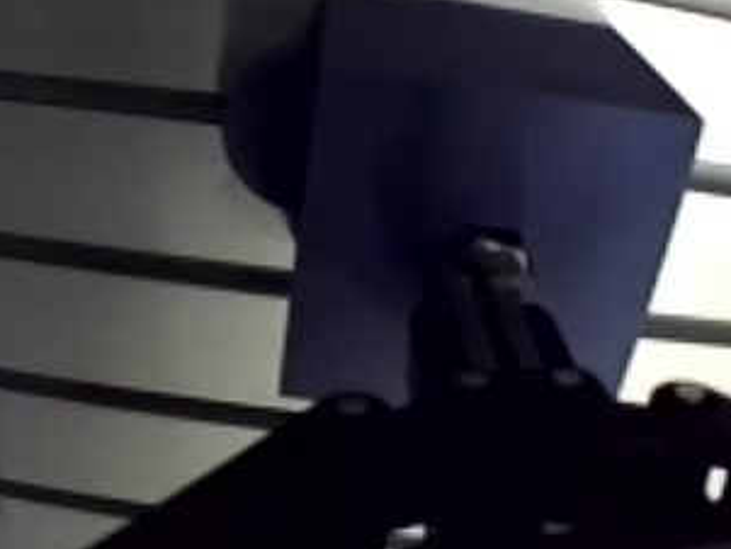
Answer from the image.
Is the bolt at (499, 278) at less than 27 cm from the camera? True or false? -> true
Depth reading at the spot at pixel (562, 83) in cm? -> 17.5 cm
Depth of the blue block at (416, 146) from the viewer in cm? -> 17.0 cm
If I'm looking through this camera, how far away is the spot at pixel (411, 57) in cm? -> 17.4 cm
